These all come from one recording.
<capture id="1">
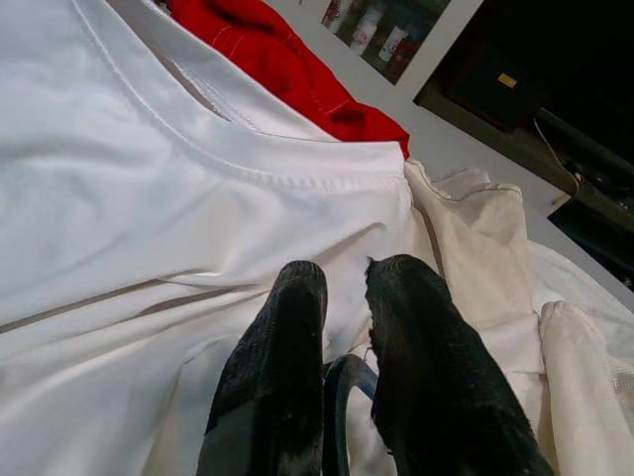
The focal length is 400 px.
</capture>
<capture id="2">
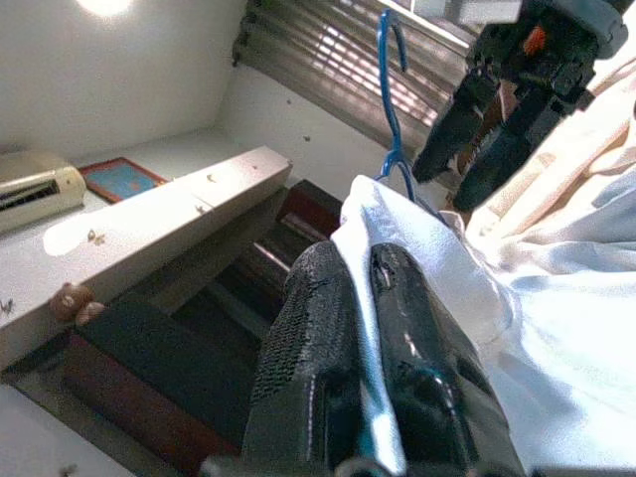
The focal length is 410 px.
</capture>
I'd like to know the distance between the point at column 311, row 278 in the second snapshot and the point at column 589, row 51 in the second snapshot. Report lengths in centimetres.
I get 21.3 centimetres.
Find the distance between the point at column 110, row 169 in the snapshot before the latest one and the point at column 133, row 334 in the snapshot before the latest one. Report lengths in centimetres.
roughly 7.7 centimetres
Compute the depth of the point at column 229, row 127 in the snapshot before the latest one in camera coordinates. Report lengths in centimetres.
I'd estimate 18.4 centimetres.
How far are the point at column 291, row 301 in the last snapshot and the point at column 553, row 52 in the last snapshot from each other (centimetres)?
Close to 21.6 centimetres.
